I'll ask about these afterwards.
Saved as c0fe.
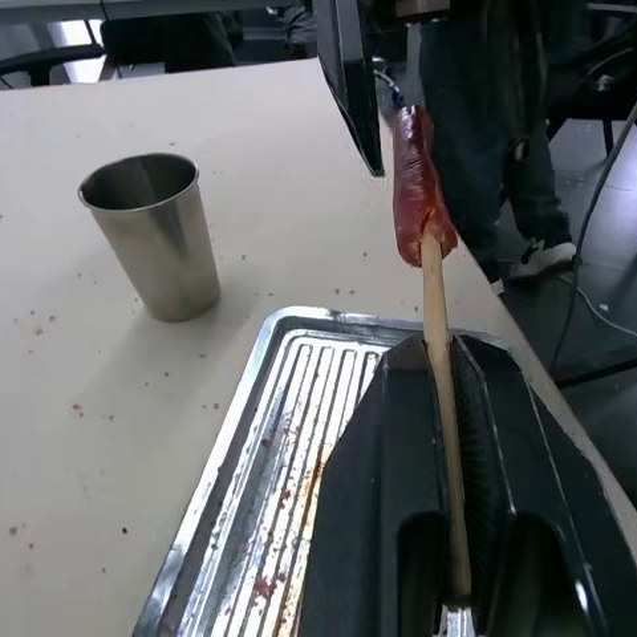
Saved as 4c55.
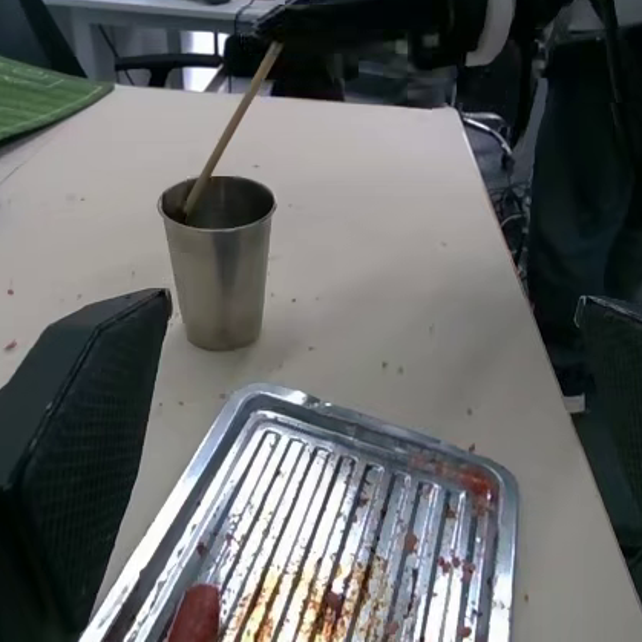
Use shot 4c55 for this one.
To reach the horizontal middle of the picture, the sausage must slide right.
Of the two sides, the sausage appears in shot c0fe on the right.
